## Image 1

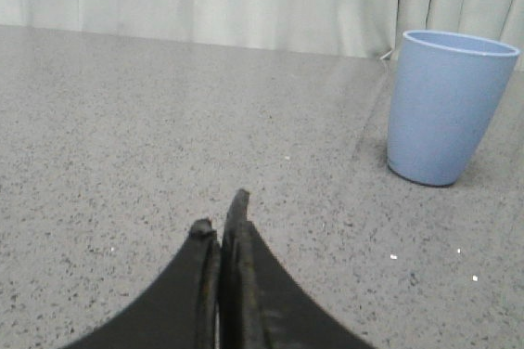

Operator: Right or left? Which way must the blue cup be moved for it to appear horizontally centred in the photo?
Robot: left
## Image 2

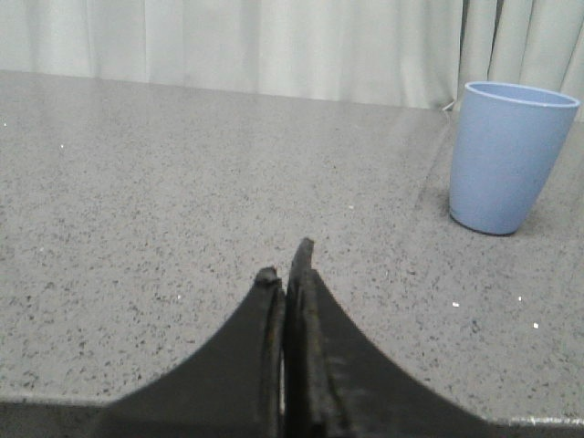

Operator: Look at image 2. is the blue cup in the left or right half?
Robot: right
